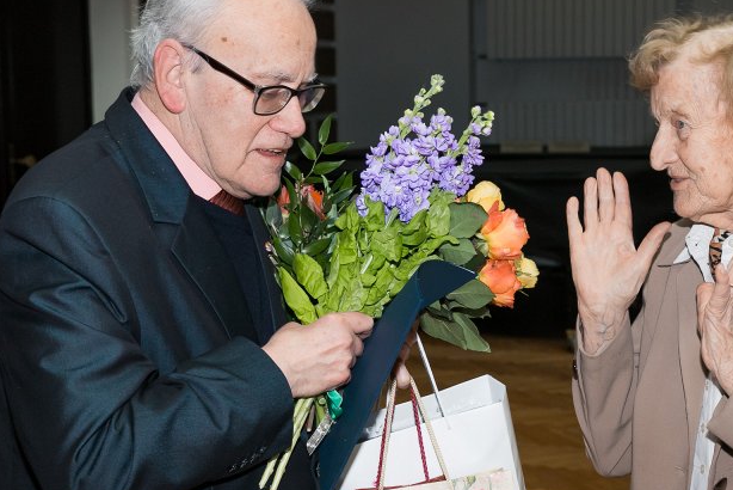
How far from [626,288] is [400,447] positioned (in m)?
0.43

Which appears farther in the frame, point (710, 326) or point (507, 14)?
point (507, 14)

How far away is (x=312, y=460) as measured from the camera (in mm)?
1600

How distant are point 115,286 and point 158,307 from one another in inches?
2.7

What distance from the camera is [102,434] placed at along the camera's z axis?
126cm

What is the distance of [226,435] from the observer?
1307mm

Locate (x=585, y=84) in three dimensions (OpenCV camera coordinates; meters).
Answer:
(1.97, -1.44, 10.18)

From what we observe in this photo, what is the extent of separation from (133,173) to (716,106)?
864 millimetres

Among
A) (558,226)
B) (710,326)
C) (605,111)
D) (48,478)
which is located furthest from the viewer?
(605,111)

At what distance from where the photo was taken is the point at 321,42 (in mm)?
10757

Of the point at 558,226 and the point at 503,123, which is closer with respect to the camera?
the point at 558,226

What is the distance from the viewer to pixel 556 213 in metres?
6.84

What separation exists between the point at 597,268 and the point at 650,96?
31 cm

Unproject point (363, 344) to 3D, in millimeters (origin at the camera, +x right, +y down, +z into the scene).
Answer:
(-4, 134, 1534)

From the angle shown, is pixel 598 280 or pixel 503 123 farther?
pixel 503 123

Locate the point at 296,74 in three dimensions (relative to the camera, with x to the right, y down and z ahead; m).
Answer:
(-0.09, -0.22, 1.49)

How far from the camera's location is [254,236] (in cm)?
159

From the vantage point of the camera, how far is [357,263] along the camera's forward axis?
1.53 metres

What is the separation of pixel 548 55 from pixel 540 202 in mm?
3642

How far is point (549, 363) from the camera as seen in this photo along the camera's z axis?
6.33 m

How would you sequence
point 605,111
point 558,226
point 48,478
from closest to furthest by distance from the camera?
point 48,478 → point 558,226 → point 605,111

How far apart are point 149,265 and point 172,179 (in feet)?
0.47

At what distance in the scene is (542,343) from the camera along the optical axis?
691cm
